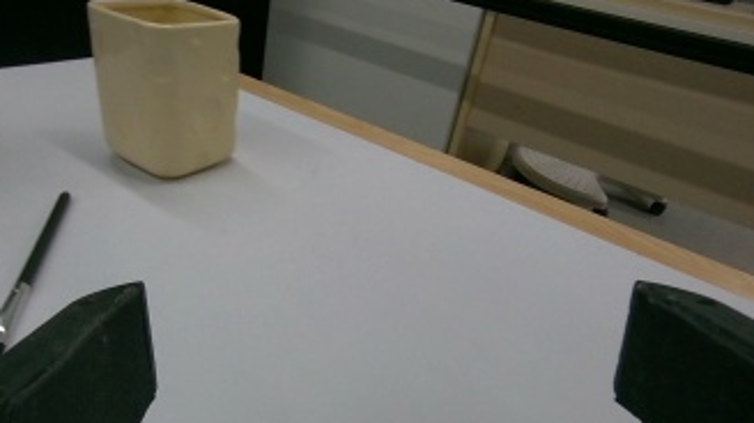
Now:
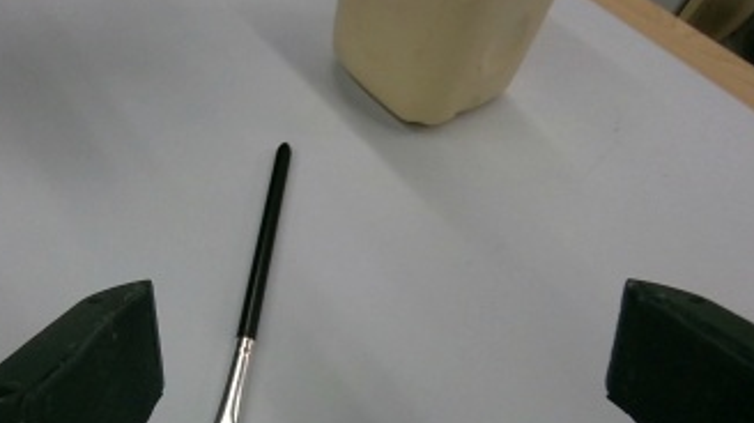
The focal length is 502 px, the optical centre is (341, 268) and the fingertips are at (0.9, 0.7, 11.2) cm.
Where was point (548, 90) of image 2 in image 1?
[268, 157]
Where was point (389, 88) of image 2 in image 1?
[142, 154]
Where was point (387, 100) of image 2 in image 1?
[144, 164]
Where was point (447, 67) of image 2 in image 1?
[171, 130]
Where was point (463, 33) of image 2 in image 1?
[171, 106]
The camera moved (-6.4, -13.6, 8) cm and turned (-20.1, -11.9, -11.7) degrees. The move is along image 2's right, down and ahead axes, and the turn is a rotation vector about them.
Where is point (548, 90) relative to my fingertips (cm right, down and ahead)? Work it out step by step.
Same point in image 1: (268, 157)
Lens distortion: small
Without the rotation = (268, 157) rotated by (20.1, 11.9, 11.7) degrees = (418, -55)
Shift in y = -55 − 90 = -145 px
Pixels from centre = -55 − 268 = -323 px
Depth = (focal length × move down − pixels from centre × move ahead) ÷ shift = (502 × (-13.6) − (-323) × 8) ÷ (-145) = (-6827.2 − (-2584)) ÷ (-145) = -4243.2 ÷ (-145) = 29.3 cm
Right of the camera ≈ 12.2 cm
Down from the camera ≈ -10.5 cm
Offset = (right, down, depth) − fingertips = (12.2, -10.5, 29.3) − (0.9, 0.7, 11.2) = (11.3, -11.2, 18.1) cm
Would the fingertips close on that exact spot? no
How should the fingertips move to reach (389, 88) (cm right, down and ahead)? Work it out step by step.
Same point in image 1: (142, 154)
Lens distortion: small
Without the rotation = (142, 154) rotated by (20.1, 11.9, 11.7) degrees = (281, -76)
Shift in y = -76 − 88 = -164 px
Pixels from centre = -76 − 268 = -344 px
Depth = (focal length × move down − pixels from centre × move ahead) ÷ shift = (502 × (-13.6) − (-344) × 8) ÷ (-164) = (-6827.2 − (-2752)) ÷ (-164) = -4075.2 ÷ (-164) = 24.8 cm
Right of the camera = (x − centre x) × depth ÷ focal length = (389 − 341) × 24.8 ÷ 502 = 2.4 cm
Down from the camera = (y − centre y) × depth ÷ focal length = (88 − 268) × 24.8 ÷ 502 = -8.9 cm
Offset = (right, down, depth) − fingertips = (2.4, -8.9, 24.8) − (0.9, 0.7, 11.2) = (1.5, -9.6, 13.6) cm
Would the fingertips close on that exact spot? no
